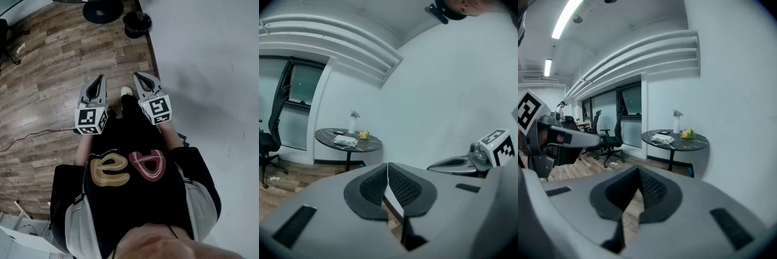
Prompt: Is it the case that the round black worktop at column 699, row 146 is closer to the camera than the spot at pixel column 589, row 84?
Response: yep

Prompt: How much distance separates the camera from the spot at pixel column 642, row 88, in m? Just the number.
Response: 1.4

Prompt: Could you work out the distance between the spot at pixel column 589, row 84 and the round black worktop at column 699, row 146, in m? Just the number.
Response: 3.1

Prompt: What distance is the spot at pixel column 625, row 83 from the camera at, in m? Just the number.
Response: 1.7

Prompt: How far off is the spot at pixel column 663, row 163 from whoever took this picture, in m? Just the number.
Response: 1.5

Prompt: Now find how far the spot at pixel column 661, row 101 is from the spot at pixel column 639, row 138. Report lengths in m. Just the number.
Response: 1.1

